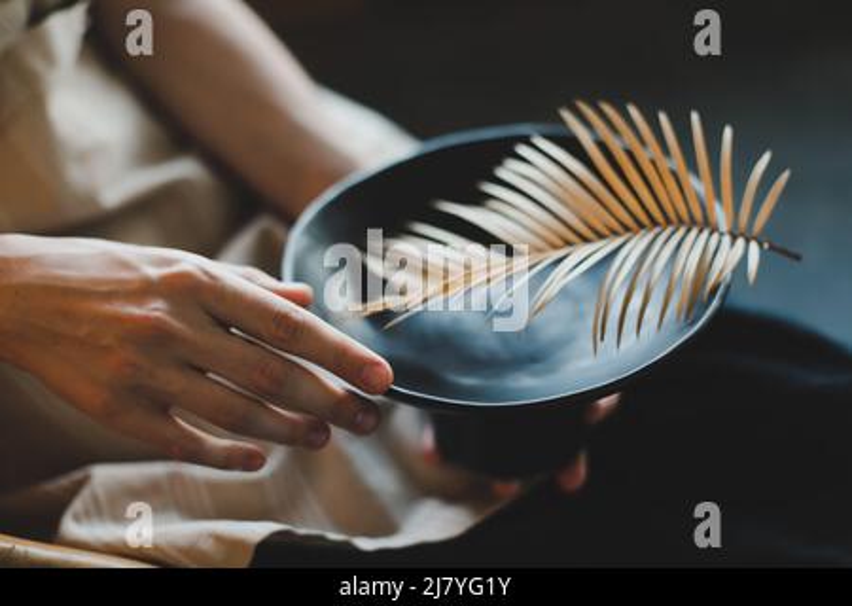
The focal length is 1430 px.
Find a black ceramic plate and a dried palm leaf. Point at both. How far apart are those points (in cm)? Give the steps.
Black ceramic plate: pixel (470, 338), depth ~ 63.9 cm
Dried palm leaf: pixel (597, 222), depth ~ 62.2 cm
Gap in the image plane ~ 7.5 cm
Depth gap = 63.9 - 62.2 = 1.7 cm
Total distance = sqrt(gap in the image plane**2 + depth gap**2) = sqrt(7.5**2 + 1.7**2) = 7.7 cm
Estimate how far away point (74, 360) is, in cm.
59.1
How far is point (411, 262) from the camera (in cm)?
65.0
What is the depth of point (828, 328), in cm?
72.0
